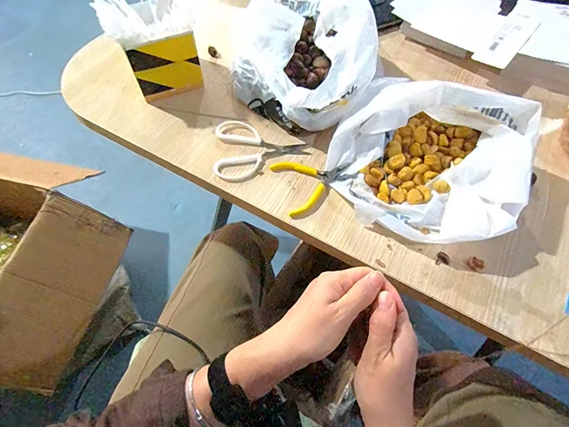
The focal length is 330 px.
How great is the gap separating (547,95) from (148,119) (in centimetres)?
67.7

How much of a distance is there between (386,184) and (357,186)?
0.136ft

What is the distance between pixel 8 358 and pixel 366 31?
0.955m

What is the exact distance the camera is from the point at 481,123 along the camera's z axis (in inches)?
18.05

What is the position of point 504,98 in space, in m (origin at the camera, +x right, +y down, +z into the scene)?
(0.283, -0.148, 0.429)

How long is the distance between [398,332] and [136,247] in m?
1.220

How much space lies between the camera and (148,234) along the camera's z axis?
132.5 cm

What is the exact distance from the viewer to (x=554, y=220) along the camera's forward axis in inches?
17.82

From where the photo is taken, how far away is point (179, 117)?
53.4 cm

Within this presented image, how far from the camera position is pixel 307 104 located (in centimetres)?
46.0

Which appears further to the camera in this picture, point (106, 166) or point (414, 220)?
point (106, 166)

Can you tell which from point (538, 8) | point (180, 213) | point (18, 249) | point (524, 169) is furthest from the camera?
point (180, 213)

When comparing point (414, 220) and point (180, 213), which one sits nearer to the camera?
point (414, 220)

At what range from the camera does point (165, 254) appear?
52.88 inches

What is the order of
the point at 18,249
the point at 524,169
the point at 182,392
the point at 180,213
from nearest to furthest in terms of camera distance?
the point at 182,392, the point at 524,169, the point at 18,249, the point at 180,213

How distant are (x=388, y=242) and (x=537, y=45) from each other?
0.463 meters

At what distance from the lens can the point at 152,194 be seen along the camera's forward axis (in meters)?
1.389

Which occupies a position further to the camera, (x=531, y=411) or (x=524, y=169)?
(x=531, y=411)

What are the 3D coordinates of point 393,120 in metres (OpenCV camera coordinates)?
(0.148, -0.127, 0.451)

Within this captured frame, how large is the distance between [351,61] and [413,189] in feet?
0.640

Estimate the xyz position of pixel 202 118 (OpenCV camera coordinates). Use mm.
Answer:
(-133, -155, 538)

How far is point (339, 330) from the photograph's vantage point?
0.305 meters

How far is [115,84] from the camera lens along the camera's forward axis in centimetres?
57.6
